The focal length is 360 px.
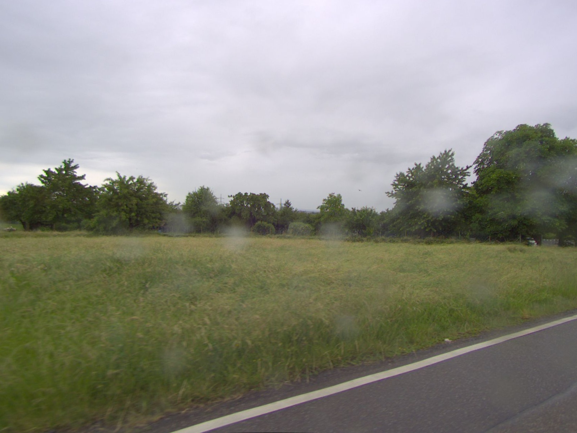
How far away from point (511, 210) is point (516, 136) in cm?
620

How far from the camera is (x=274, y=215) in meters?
55.2

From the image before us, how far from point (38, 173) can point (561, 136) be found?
55.6 meters

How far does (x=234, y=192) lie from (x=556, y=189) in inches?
1550

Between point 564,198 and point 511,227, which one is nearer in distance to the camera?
point 511,227

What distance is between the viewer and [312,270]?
350 inches

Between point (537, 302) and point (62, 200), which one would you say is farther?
point (62, 200)

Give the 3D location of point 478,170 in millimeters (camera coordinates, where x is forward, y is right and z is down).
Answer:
(33330, 17360, -3997)

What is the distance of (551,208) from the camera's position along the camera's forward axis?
30557 millimetres

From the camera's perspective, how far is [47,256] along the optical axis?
9.06 metres

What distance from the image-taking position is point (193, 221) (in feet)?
171

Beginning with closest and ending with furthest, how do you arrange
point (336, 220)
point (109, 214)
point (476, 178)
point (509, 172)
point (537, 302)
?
point (537, 302)
point (509, 172)
point (476, 178)
point (109, 214)
point (336, 220)

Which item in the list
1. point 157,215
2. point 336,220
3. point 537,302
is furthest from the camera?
point 336,220

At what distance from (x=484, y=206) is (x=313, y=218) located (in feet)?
89.3

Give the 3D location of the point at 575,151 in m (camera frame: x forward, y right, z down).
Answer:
(35.69, 27.72, -6.06)

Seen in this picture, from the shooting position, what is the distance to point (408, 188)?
35224 millimetres

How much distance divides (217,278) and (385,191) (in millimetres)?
33970

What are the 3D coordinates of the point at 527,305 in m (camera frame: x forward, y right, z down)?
(7.03, 4.59, 1.64)

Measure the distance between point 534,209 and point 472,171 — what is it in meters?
7.80

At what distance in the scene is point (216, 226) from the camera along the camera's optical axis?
5304 cm

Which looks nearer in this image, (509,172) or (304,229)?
(509,172)

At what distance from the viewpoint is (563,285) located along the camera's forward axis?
27.4ft

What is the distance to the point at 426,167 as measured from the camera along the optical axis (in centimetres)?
3551
